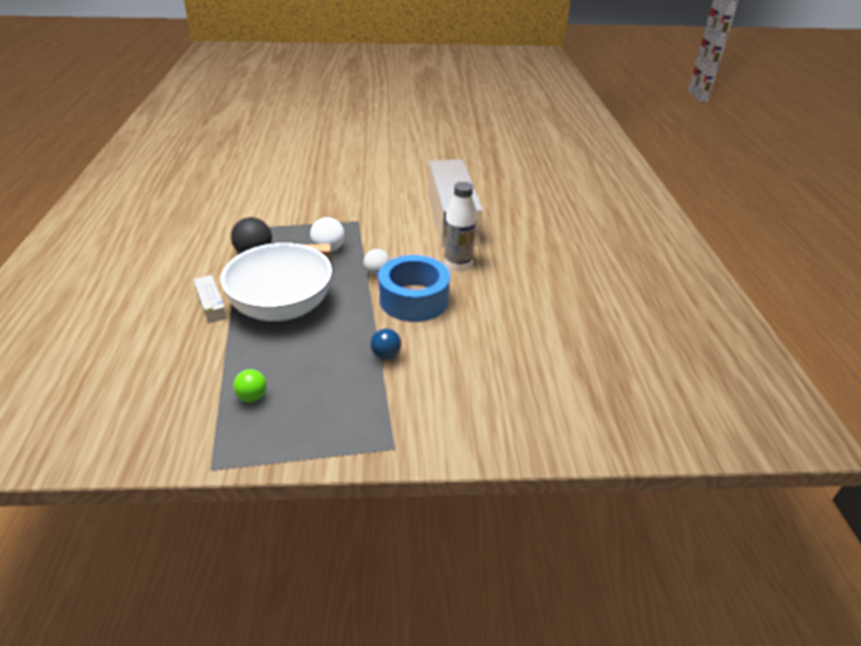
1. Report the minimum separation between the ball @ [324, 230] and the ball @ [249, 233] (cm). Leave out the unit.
6.2
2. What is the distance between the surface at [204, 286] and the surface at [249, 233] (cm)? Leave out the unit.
11.6
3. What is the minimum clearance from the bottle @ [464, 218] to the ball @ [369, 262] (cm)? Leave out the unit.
9.2
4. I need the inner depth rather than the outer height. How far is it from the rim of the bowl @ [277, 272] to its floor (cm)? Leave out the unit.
5.2
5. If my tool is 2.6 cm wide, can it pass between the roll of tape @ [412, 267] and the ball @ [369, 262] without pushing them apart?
no
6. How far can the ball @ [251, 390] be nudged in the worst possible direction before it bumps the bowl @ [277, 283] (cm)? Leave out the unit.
9.9
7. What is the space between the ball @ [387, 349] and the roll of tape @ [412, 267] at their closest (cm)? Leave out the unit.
5.8
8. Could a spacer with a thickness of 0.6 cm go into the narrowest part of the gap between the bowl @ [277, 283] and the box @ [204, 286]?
yes
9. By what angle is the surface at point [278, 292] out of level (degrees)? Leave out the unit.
1
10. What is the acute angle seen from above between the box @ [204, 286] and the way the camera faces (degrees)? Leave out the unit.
29
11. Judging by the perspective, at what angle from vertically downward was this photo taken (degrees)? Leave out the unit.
50
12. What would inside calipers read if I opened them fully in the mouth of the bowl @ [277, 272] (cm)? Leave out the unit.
15.0
